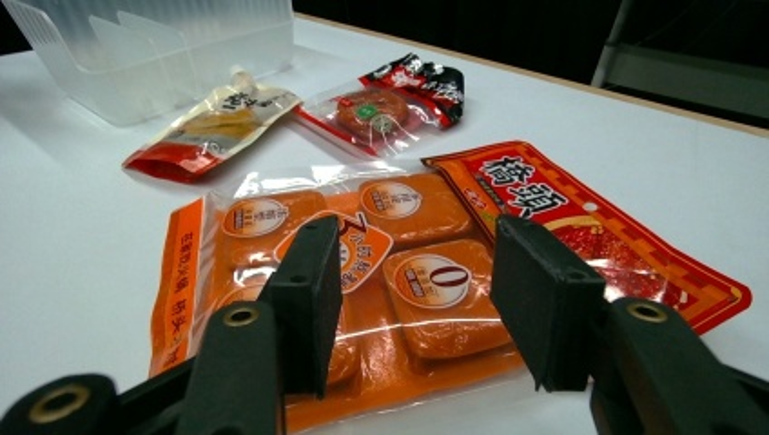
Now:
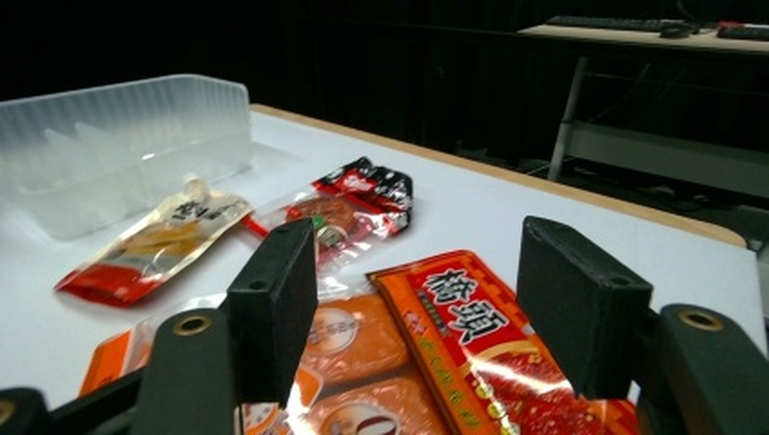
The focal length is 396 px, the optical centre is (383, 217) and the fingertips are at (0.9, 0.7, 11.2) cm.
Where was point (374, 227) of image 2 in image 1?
[426, 118]
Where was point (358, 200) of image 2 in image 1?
[408, 93]
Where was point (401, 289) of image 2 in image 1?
[459, 171]
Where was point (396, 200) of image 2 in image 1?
[447, 94]
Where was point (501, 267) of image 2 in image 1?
[557, 157]
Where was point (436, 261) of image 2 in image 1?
[491, 150]
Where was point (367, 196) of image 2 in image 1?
[417, 90]
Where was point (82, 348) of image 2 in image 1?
[158, 213]
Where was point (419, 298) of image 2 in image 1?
[477, 180]
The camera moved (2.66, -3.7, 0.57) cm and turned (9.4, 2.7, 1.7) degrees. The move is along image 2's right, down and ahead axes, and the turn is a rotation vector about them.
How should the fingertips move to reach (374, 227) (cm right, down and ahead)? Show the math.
In image 1: (426, 118)
Lens distortion: small
With the camera's turn undone = (426, 118) rotated by (-9.4, -2.7, -1.7) degrees = (404, 184)
Shift in y = 184 − 227 = -43 px
Pixels from centre = 184 − 217 = -33 px
Depth = (focal length × move down − pixels from centre × move ahead) / shift = (396 × (-3.7) − (-33) × 0.57) / (-43) = (-1465.2 − (-18.81)) / (-43) = -1446.39 / (-43) = 33.6 cm
Right of the camera = (x − centre x) × depth / focal length = (374 − 383) × 33.6 / 396 = -0.8 cm
Down from the camera = (y − centre y) × depth / focal length = (227 − 217) × 33.6 / 396 = 0.8 cm
Offset = (right, down, depth) − fingertips = (-0.8, 0.8, 33.6) − (0.9, 0.7, 11.2) = (-1.7, 0.1, 22.4) cm
Between the fingers? no
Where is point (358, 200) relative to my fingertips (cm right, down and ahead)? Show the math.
In image 1: (408, 93)
Lens distortion: small
With the camera's turn undone = (408, 93) rotated by (-9.4, -2.7, -1.7) degrees = (386, 161)
Shift in y = 161 − 200 = -39 px
Pixels from centre = 161 − 217 = -56 px
Depth = (focal length × move down − pixels from centre × move ahead) / shift = (396 × (-3.7) − (-56) × 0.57) / (-39) = (-1465.2 − (-31.92)) / (-39) = -1433.28 / (-39) = 36.8 cm
Right of the camera = (x − centre x) × depth / focal length = (358 − 383) × 36.8 / 396 = -2.3 cm
Down from the camera = (y − centre y) × depth / focal length = (200 − 217) × 36.8 / 396 = -1.6 cm
Offset = (right, down, depth) − fingertips = (-2.3, -1.6, 36.8) − (0.9, 0.7, 11.2) = (-3.2, -2.3, 25.6) cm
Between the fingers? no
